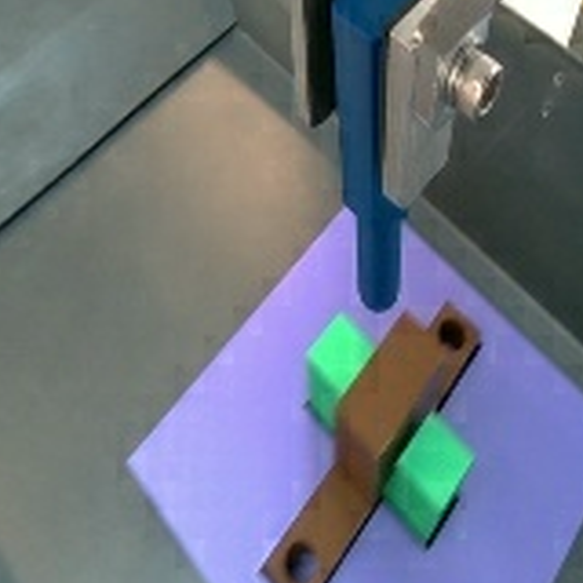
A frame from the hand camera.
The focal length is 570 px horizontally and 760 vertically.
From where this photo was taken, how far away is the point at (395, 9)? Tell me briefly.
About 12 centimeters from the camera.
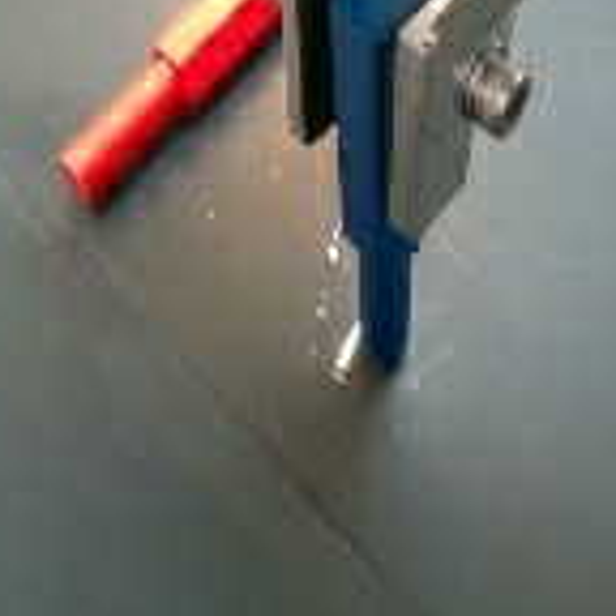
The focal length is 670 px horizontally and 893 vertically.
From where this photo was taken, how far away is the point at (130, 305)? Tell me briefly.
About 22 centimeters from the camera.
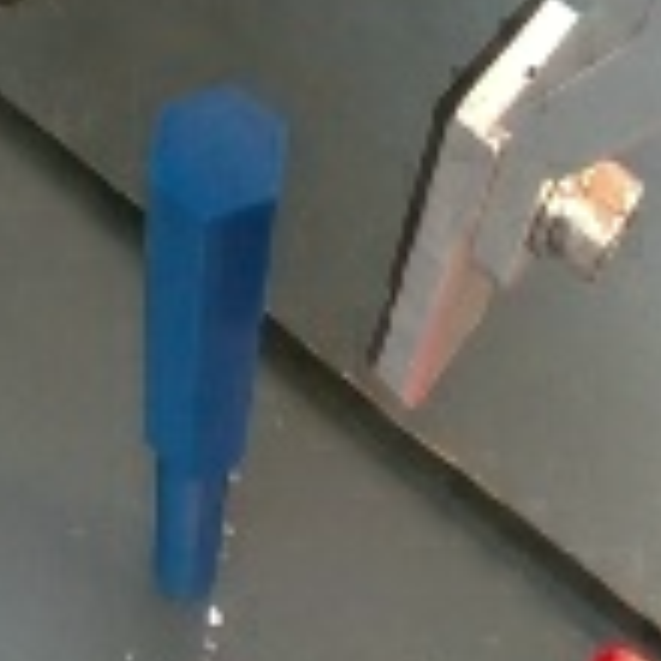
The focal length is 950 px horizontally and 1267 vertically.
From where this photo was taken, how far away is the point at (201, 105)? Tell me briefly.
About 15 centimeters from the camera.
